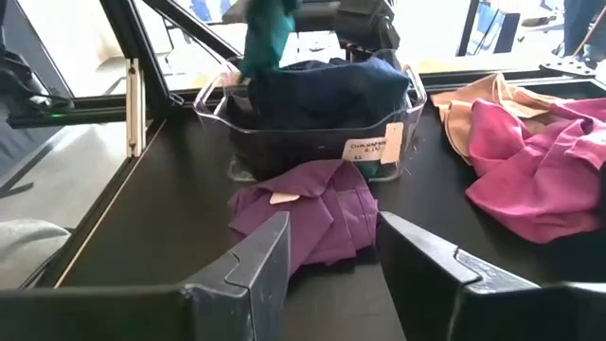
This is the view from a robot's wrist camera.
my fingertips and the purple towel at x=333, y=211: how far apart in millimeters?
196 millimeters away.
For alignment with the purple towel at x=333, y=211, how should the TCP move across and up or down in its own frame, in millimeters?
Go 14 millimeters right and 89 millimeters down.
